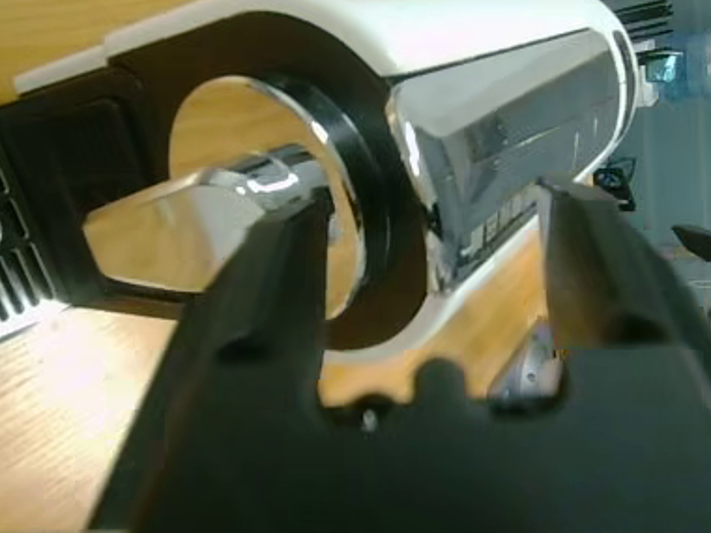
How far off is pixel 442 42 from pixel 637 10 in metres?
2.069

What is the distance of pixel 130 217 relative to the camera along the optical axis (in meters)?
0.134

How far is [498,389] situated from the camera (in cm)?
64.9

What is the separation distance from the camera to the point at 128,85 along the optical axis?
170mm

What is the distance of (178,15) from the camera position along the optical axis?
0.150 meters

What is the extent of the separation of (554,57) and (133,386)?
25.7 cm

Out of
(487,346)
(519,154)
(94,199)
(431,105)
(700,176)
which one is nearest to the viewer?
(431,105)

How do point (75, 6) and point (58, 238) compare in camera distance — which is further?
point (75, 6)

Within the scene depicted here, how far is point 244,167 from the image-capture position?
127mm

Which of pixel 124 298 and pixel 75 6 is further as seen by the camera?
pixel 75 6

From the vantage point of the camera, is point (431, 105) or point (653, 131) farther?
point (653, 131)

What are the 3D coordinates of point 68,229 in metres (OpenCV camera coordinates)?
(-0.111, -0.015, 0.229)

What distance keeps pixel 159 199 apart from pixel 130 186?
0.067m

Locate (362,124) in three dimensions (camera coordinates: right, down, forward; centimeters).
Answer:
(0.1, -3.3, 12.6)

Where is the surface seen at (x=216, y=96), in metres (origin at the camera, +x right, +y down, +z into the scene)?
(-0.035, -0.043, 0.144)

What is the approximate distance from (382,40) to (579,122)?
0.094m

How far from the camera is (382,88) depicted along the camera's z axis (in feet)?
0.390

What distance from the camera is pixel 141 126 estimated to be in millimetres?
173

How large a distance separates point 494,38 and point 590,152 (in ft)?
0.223

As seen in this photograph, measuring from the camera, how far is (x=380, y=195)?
12.9 cm

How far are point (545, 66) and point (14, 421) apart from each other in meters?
0.262

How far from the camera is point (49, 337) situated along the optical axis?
271 millimetres

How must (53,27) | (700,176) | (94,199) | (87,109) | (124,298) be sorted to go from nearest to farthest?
(87,109) → (94,199) → (124,298) → (53,27) → (700,176)
